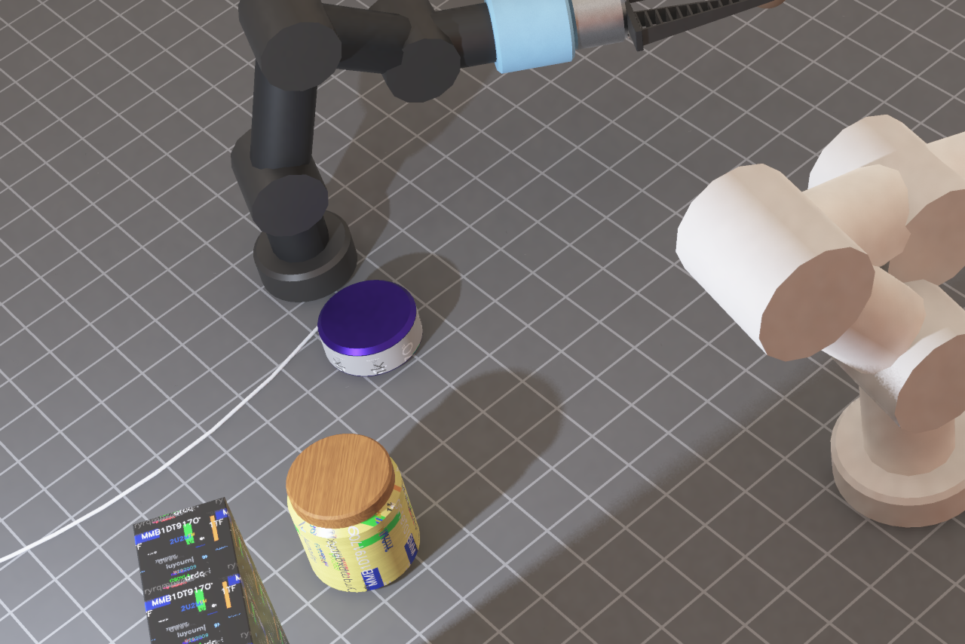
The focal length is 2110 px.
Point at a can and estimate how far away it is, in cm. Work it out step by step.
Pixel: (370, 328)
Endpoints: (323, 344), (418, 312)
Apparent span = sqrt((418 - 323)^2 + (344 - 312)^2) = 100 px
Real span ≈ 8.3 cm
Depth = focal length * real span / apparent span = 2110 * 8.3 / 100 = 175.1 cm
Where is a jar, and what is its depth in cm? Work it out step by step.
Pixel: (352, 513)
Endpoints: (323, 439), (382, 586)
Apparent span = sqrt((382 - 323)^2 + (586 - 439)^2) = 158 px
Real span ≈ 12.1 cm
Depth = focal length * real span / apparent span = 2110 * 12.1 / 158 = 161.6 cm
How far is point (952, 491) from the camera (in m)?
1.547
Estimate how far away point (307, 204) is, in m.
1.767
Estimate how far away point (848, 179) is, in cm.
143.4
